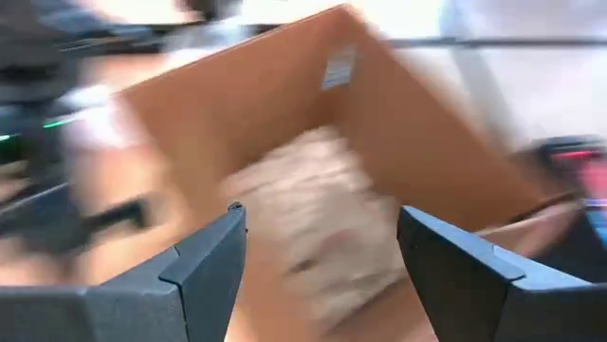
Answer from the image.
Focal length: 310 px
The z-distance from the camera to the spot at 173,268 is 6.3 cm.
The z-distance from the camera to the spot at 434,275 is 8.4 cm.
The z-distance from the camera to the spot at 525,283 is 5.8 cm.
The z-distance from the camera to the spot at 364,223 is 39.6 cm.
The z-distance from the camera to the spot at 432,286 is 8.6 cm.
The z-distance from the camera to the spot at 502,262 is 6.6 cm.
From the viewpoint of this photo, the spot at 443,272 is 8.0 cm away.
